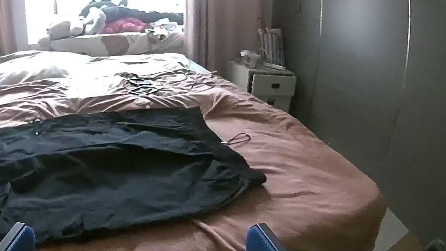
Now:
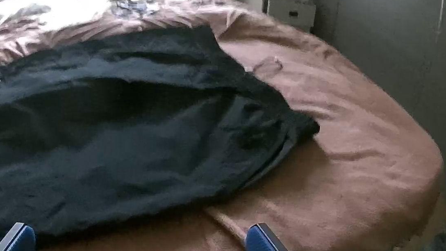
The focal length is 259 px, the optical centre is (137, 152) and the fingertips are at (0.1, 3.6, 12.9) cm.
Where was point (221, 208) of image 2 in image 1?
[200, 219]
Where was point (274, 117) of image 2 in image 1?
[235, 173]
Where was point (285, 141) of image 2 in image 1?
[241, 186]
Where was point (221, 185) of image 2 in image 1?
[200, 208]
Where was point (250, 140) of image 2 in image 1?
[219, 185]
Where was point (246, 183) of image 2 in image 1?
[216, 207]
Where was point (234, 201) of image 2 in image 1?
[208, 217]
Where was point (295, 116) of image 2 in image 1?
[249, 172]
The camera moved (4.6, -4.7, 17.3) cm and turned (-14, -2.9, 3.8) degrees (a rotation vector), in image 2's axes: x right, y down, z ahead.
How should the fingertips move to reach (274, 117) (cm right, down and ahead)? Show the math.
Same point in image 1: (235, 173)
Lens distortion: too large to triangulate
Depth: about 29.0 cm
Right of the camera: about 17.2 cm
Down from the camera: about -4.4 cm
Offset = (right, down, depth) - fingertips = (17.2, -4.4, 29.0) - (0.1, 3.6, 12.9) = (17.1, -8.0, 16.1) cm
Is that point where the fingertips would close? no
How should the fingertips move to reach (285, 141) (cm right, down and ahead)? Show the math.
Same point in image 1: (241, 186)
Lens distortion: too large to triangulate
Depth: about 25.9 cm
Right of the camera: about 16.8 cm
Down from the camera: about -1.2 cm
Offset = (right, down, depth) - fingertips = (16.8, -1.2, 25.9) - (0.1, 3.6, 12.9) = (16.7, -4.8, 13.0) cm
Is that point where the fingertips would close? no
